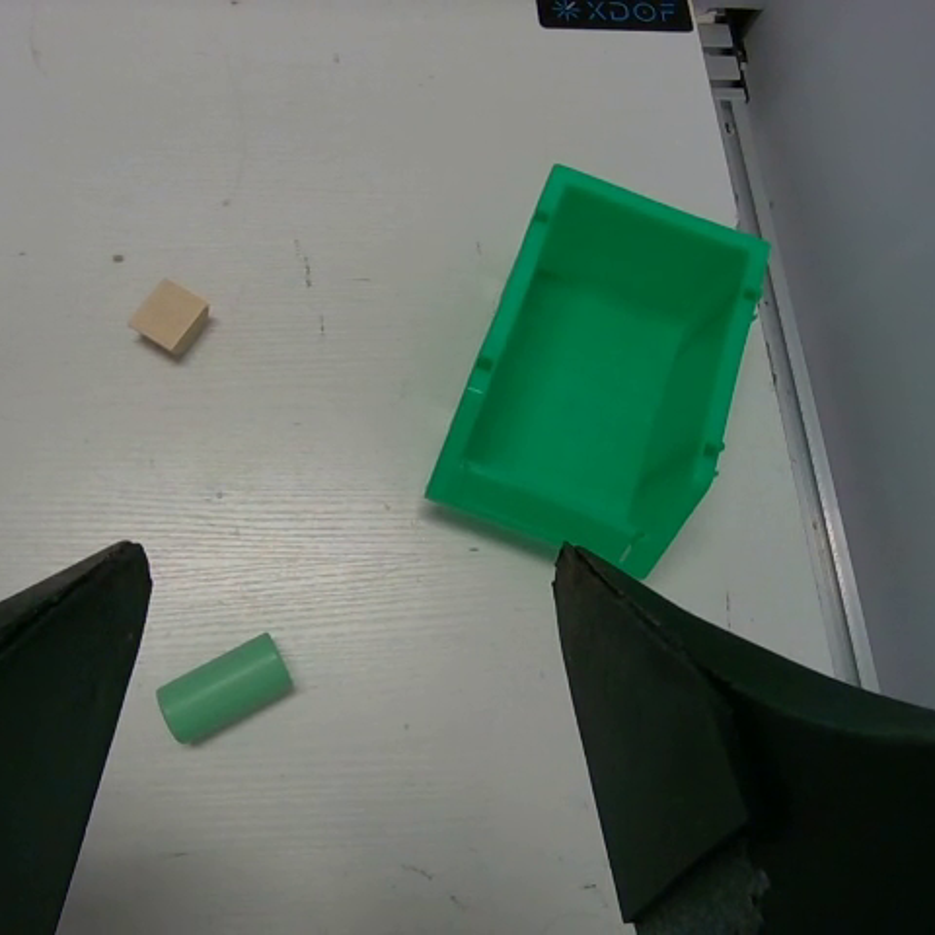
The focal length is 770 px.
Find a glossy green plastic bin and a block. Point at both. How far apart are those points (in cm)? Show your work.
Glossy green plastic bin: pixel (587, 427), depth ≈ 43.6 cm
Block: pixel (172, 316), depth ≈ 42.1 cm
Gap across the image ≈ 24.1 cm
Depth gap = 43.6 − 42.1 = 1.5 cm
Distance = √(gap across the image² + depth gap²) = √(24.1² + 1.5²) = 24.1 cm
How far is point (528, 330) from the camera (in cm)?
45.1
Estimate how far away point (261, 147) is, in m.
0.477
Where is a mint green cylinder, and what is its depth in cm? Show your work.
Position in the image: (246, 680)
Edge pixels: (167, 720), (283, 660)
Size in the image = √((283 − 167)² + (720 − 660)²) = 131 px
Real size ≈ 6.0 cm
Distance from the camera = focal length × real size ÷ size in the image = 770 × 6.0 ÷ 131 = 35.3 cm
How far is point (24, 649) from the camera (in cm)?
9.9
